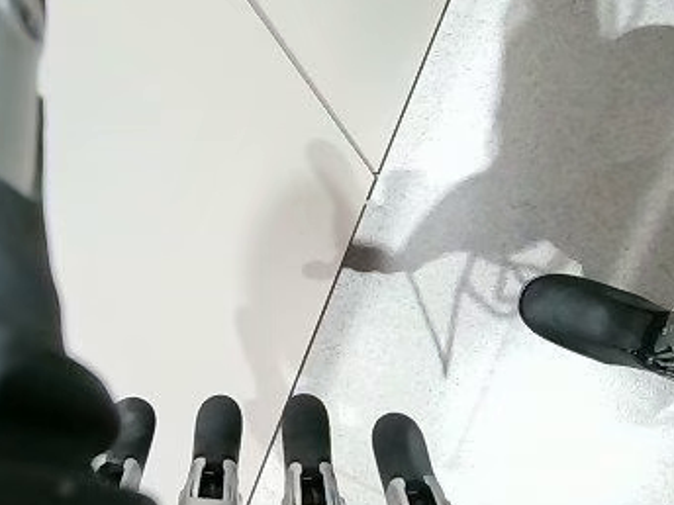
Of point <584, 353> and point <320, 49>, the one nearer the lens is point <320, 49>.
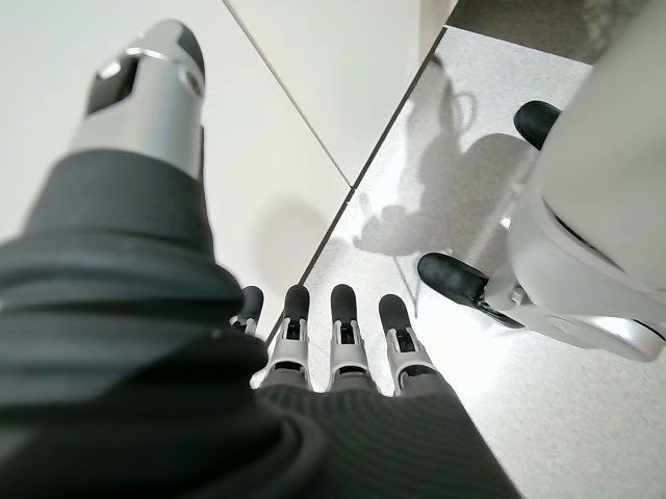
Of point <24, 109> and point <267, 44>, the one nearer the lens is point <24, 109>.
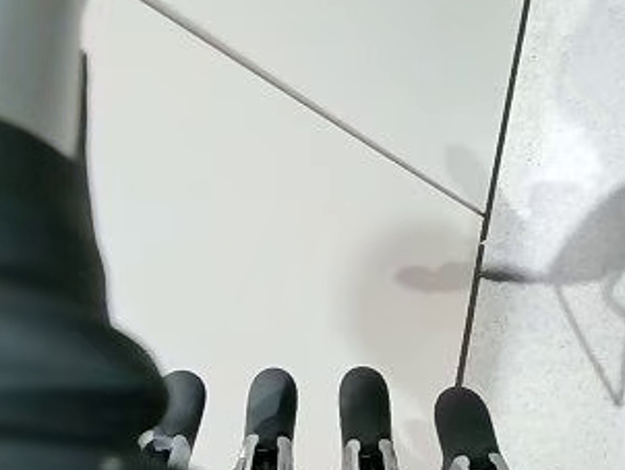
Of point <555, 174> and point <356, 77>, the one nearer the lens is point <356, 77>.
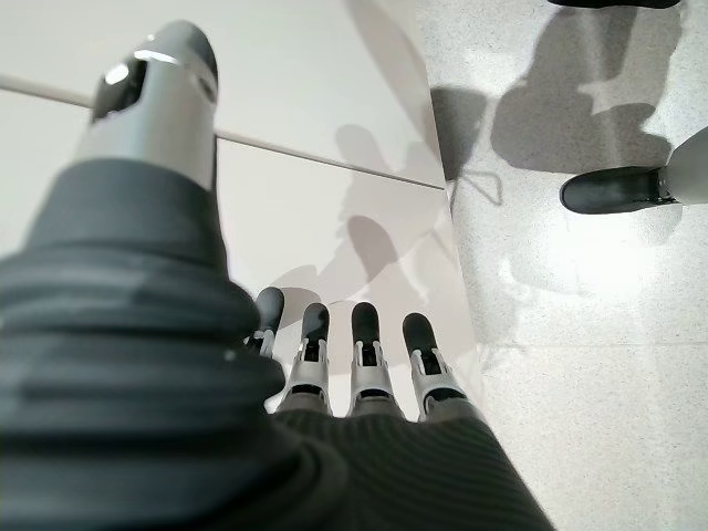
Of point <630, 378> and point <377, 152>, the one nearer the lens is point <377, 152>.
